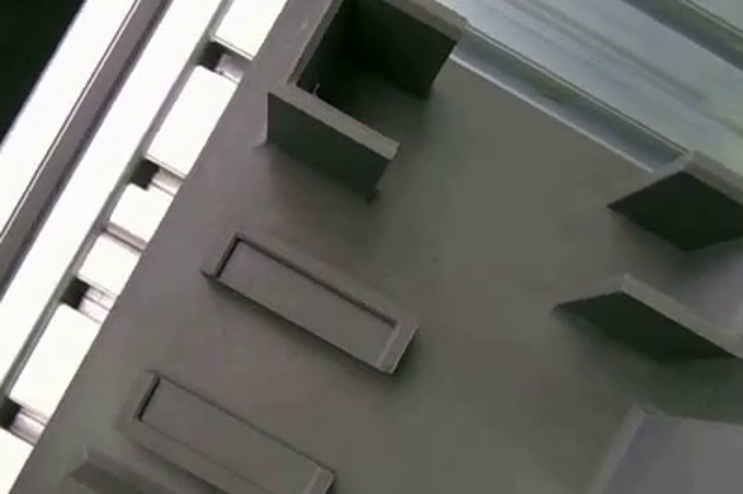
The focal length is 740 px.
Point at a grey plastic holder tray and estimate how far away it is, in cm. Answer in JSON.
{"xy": [734, 238], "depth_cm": 18.7}
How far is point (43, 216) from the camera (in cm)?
21.2
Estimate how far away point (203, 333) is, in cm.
20.5
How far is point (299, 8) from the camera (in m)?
0.209
